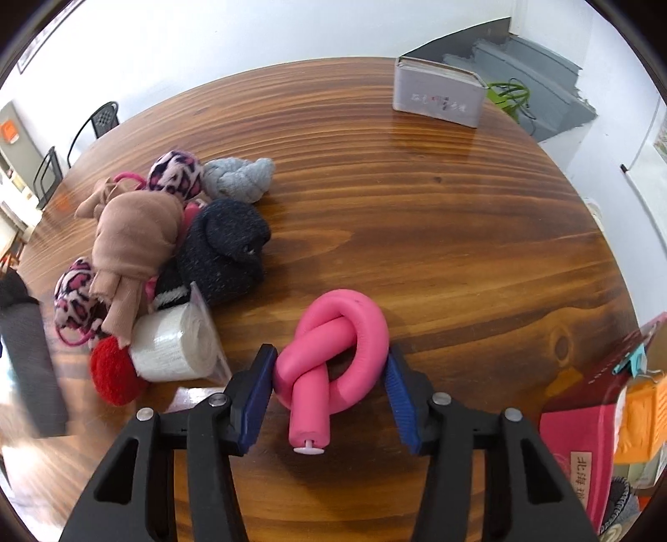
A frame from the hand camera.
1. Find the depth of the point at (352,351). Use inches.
5.1
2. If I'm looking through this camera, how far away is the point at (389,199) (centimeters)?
17.5
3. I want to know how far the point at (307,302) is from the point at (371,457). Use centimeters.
9.1
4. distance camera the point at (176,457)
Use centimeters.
10.5
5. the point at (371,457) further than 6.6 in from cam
No.
